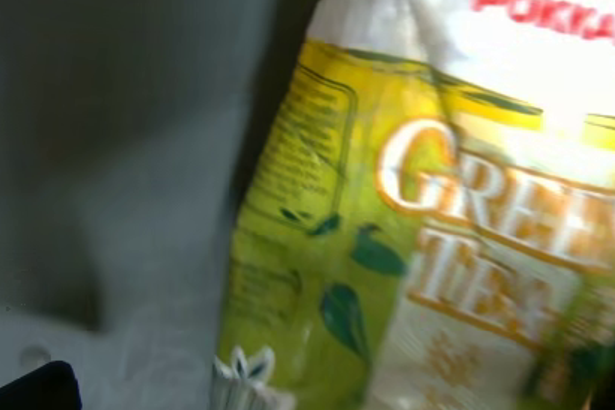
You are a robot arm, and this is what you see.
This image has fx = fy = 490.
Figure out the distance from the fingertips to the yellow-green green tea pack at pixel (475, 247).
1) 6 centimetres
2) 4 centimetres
2
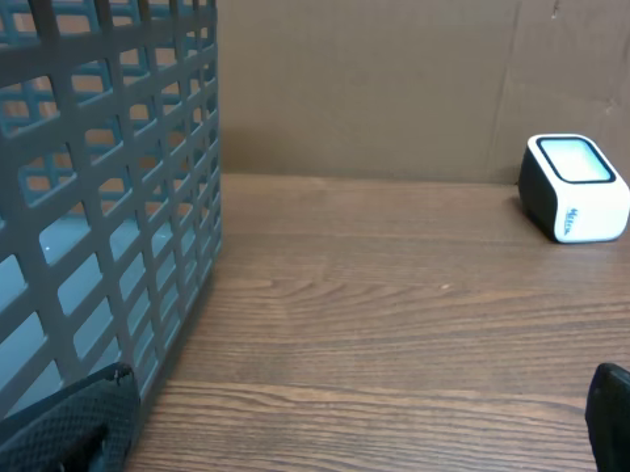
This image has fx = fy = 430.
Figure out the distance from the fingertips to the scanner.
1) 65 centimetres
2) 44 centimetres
2
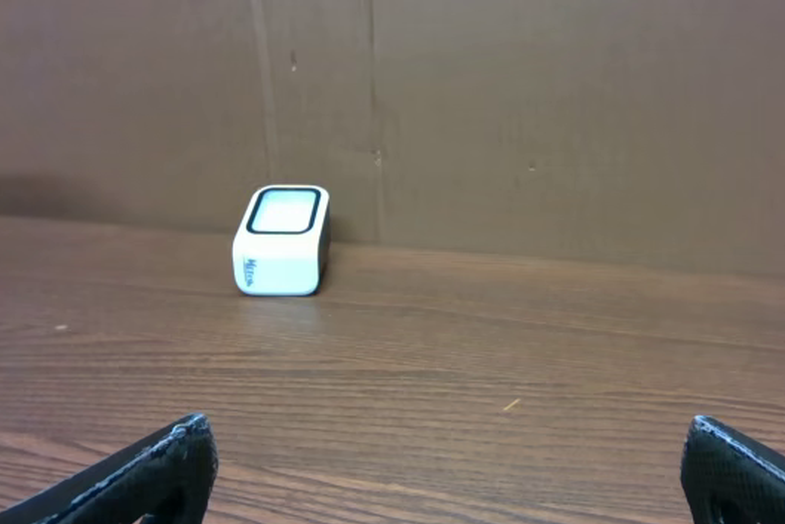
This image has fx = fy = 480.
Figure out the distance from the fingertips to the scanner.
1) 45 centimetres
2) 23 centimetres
1
